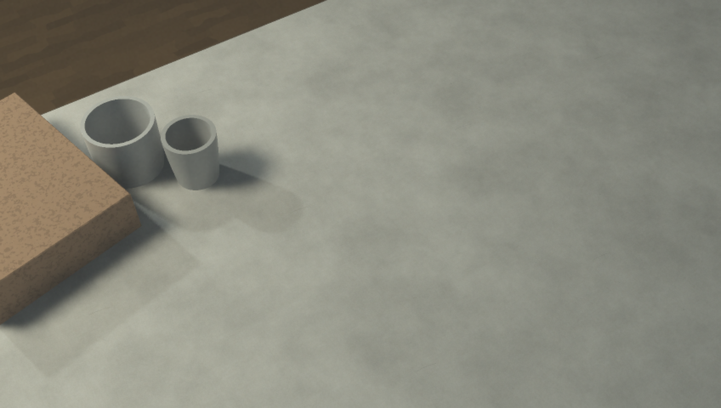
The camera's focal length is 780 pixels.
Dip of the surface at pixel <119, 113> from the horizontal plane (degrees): 89
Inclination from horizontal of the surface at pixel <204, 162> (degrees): 86
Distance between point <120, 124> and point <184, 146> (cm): 7
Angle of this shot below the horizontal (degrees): 51
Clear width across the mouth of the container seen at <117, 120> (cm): 6
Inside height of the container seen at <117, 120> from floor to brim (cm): 5
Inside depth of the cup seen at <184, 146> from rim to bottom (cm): 5
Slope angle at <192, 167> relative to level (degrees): 86
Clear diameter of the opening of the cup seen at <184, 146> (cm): 4
